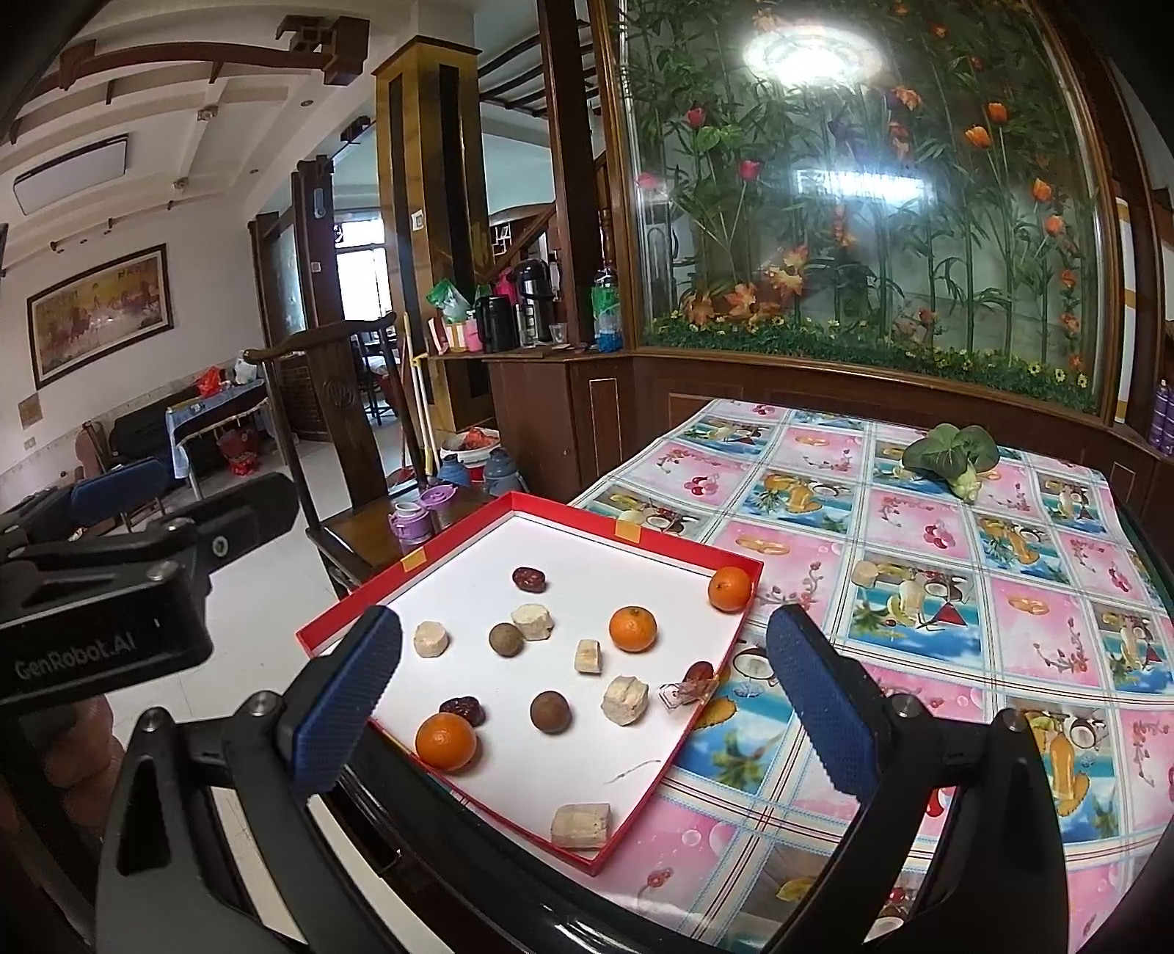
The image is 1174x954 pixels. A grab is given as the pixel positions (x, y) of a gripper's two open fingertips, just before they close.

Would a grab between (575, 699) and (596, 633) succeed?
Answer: No

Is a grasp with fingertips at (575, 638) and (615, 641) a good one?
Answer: No

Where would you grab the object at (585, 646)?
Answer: [[560, 666], [616, 663]]

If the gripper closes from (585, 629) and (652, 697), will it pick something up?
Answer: No

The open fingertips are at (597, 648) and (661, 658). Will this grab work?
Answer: No

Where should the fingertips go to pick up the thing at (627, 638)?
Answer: [[602, 608], [659, 674]]

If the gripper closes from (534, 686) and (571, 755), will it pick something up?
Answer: Yes

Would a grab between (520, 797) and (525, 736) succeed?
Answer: No

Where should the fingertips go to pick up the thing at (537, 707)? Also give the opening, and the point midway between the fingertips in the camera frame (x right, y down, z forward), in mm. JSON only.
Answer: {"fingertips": [[514, 724], [587, 713]], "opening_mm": 44, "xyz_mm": [-18, 139, 241]}

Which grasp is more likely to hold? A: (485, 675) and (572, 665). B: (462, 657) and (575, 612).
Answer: B

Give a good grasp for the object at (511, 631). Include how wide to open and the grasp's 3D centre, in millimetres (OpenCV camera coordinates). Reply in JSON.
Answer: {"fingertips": [[501, 616], [539, 654]], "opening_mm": 49, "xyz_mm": [-44, 107, 306]}

